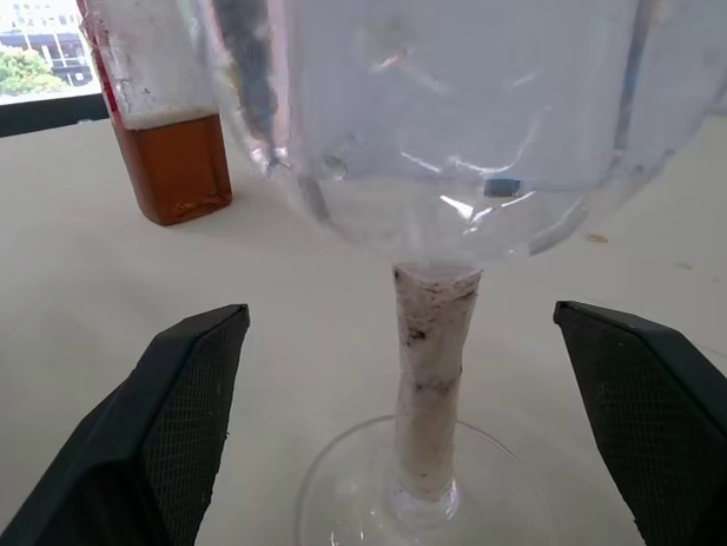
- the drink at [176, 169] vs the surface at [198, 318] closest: The surface at [198, 318]
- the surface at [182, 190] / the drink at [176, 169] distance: 13 mm
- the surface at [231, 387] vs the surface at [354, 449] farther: The surface at [354, 449]
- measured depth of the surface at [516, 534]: 111 mm
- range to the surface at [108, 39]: 241 mm
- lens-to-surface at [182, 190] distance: 288 mm
